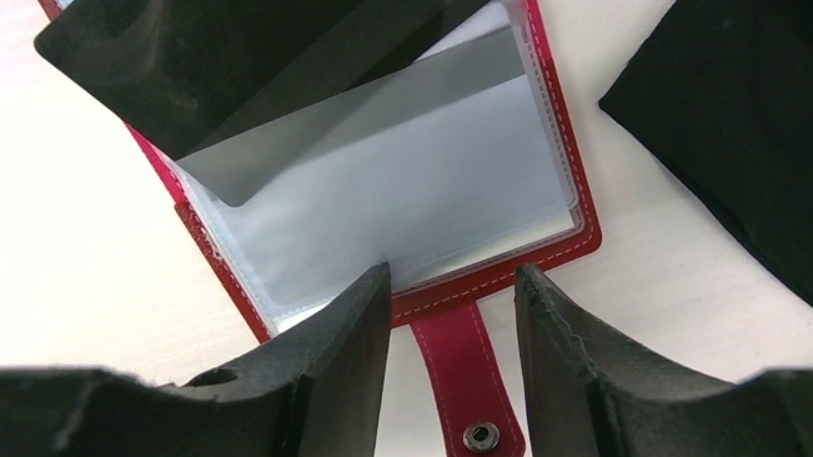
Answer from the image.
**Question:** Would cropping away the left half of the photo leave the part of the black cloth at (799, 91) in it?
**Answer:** yes

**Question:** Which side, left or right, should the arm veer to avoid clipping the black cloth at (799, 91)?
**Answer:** left

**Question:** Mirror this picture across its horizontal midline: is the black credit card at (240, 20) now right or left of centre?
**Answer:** left

